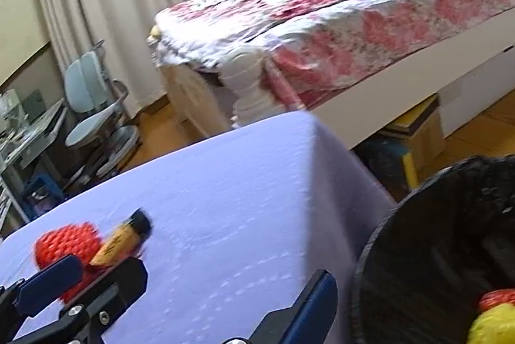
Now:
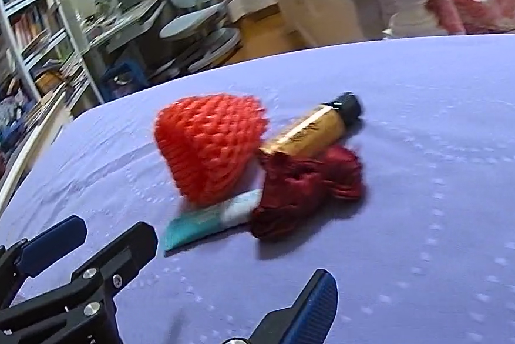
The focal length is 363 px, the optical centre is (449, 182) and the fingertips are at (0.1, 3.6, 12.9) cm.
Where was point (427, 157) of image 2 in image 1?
[177, 249]
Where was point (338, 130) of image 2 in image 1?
[134, 239]
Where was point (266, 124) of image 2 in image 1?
[100, 241]
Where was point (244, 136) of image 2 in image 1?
[83, 254]
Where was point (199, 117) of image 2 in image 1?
[53, 246]
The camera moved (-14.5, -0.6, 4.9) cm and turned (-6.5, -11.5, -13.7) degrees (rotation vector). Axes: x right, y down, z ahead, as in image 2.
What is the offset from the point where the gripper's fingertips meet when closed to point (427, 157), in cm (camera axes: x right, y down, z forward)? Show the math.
In image 1: (177, 249)
Lens distortion: too large to triangulate
Depth by eye: about 19.5 cm
Right of the camera = (x - centre x) * depth / focal length = (427 - 449) * 19.5 / 363 = -1.2 cm
Down from the camera = (y - centre y) * depth / focal length = (157 - 182) * 19.5 / 363 = -1.3 cm
Offset = (right, down, depth) - fingertips = (-1.2, -1.3, 19.5) - (0.1, 3.6, 12.9) = (-1.3, -4.9, 6.6) cm
Would closing now pinch that exact spot? no
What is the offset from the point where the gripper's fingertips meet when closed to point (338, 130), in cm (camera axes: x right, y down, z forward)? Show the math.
In image 1: (134, 239)
Lens distortion: too large to triangulate
Depth by eye: about 20.7 cm
Right of the camera: about -6.6 cm
Down from the camera: about -3.1 cm
Offset = (right, down, depth) - fingertips = (-6.6, -3.1, 20.7) - (0.1, 3.6, 12.9) = (-6.7, -6.7, 7.8) cm
Would closing now pinch that exact spot? no
